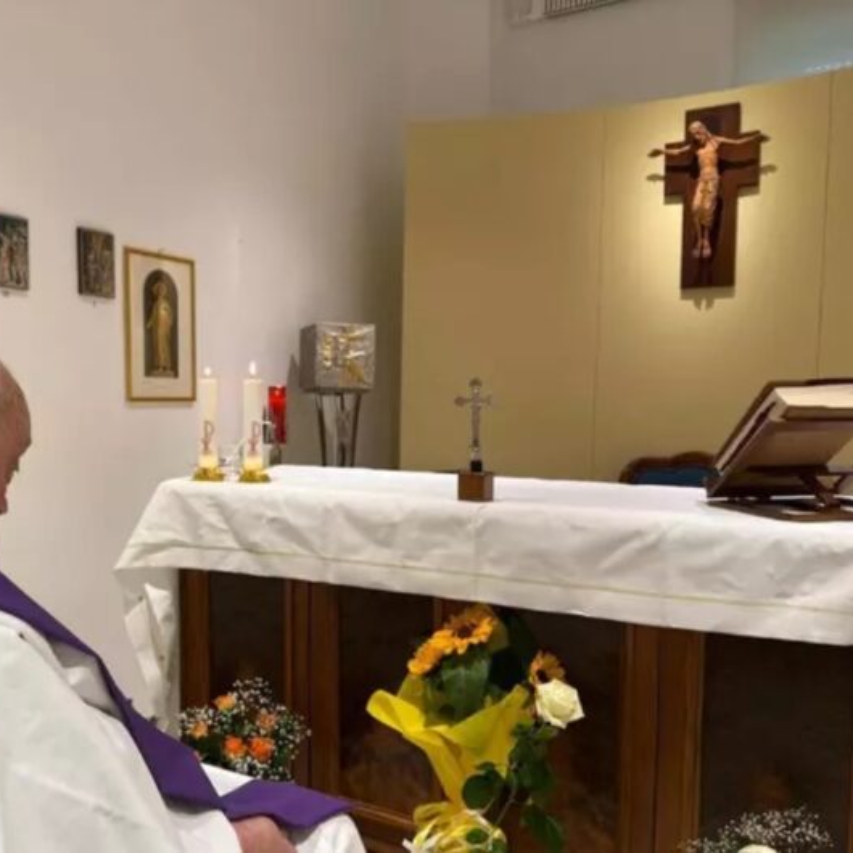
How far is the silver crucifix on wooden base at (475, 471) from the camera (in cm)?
210.2
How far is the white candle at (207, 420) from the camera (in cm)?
260.4
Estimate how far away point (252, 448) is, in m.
2.558
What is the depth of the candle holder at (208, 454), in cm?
256.6
